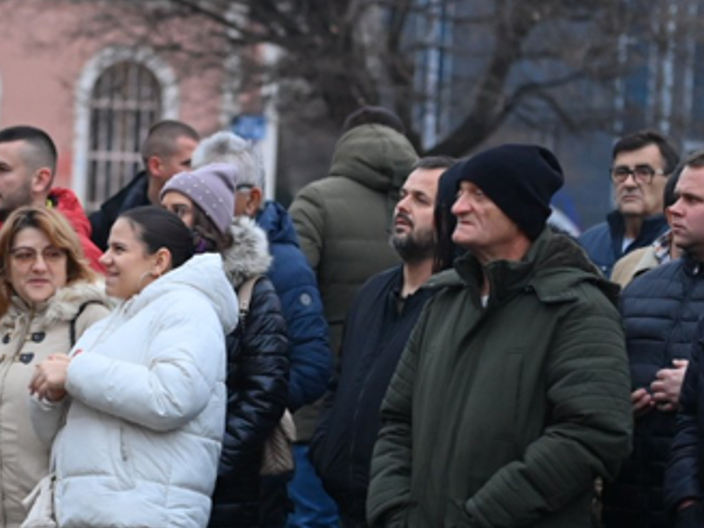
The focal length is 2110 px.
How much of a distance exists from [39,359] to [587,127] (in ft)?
67.9

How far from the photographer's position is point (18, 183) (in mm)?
7516

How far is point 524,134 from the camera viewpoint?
28.8 metres

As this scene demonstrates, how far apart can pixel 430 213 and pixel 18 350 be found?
139 cm

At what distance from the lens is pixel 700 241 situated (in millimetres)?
6472

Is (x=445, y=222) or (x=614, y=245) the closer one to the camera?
(x=445, y=222)

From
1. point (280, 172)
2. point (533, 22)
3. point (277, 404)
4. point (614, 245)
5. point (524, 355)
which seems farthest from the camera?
point (280, 172)

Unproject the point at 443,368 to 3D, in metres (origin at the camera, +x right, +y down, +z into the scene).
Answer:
(0.25, 0.29, 5.89)

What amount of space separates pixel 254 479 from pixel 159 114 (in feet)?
90.4

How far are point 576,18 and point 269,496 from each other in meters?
19.6

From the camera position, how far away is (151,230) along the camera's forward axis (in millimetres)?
6545

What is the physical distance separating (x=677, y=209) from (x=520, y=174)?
2.76ft

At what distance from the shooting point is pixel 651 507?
6.34 meters

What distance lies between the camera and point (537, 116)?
2728 centimetres

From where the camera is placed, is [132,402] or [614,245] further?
[614,245]

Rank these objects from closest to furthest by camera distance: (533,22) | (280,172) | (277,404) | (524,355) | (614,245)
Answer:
(524,355) < (277,404) < (614,245) < (533,22) < (280,172)

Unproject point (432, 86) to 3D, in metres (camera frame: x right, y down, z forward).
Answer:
(1.01, -2.25, 27.34)

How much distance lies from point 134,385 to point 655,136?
9.68ft

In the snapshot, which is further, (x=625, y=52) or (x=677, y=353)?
(x=625, y=52)

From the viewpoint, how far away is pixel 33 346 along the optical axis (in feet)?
22.0

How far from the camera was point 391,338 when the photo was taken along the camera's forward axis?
667 centimetres

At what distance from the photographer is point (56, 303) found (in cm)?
669

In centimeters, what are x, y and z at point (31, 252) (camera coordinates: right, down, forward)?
(-102, -4, 668)
